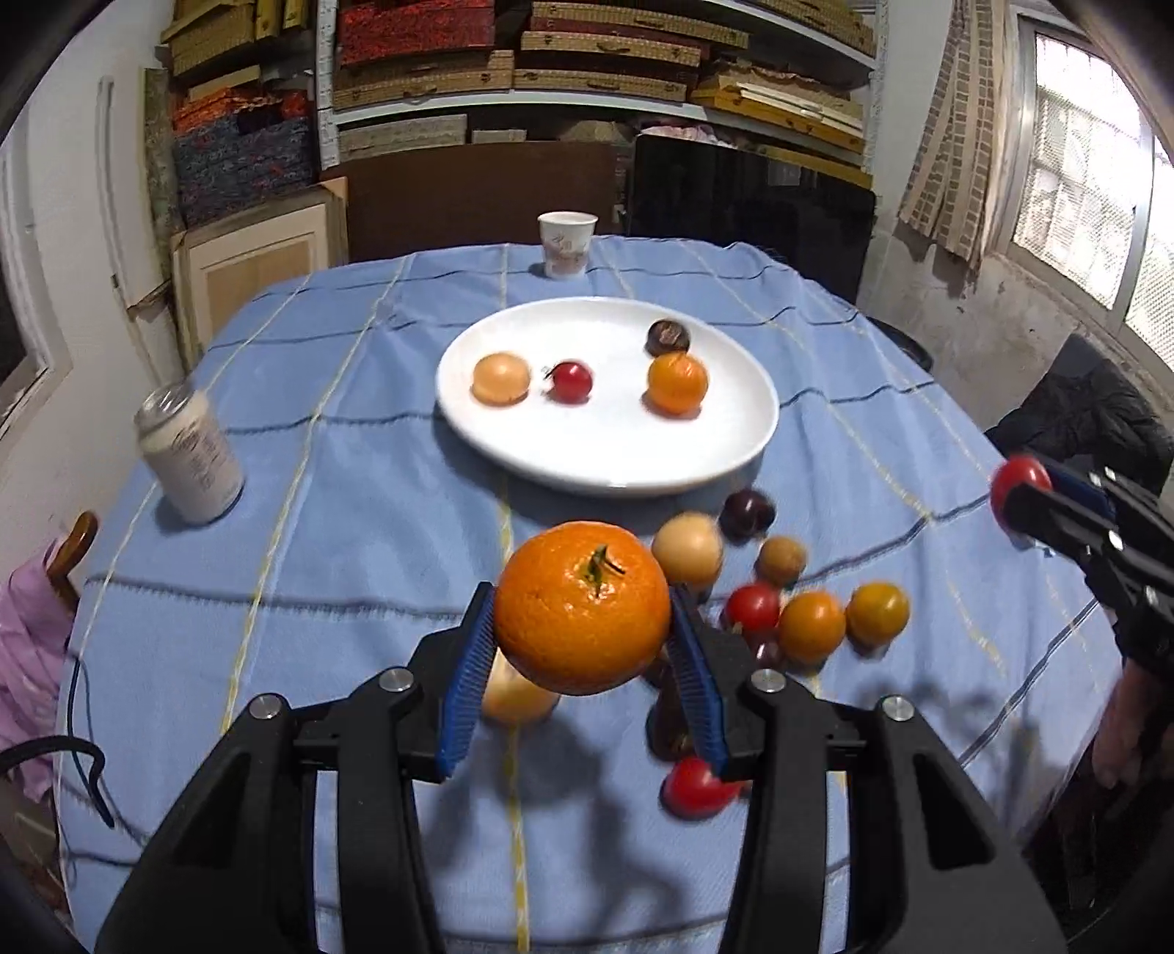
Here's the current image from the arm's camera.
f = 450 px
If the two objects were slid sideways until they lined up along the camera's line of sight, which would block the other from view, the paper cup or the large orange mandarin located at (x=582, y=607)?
the large orange mandarin
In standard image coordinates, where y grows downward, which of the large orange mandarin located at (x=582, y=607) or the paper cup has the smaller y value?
the paper cup
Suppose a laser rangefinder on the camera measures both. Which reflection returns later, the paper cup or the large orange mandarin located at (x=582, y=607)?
the paper cup
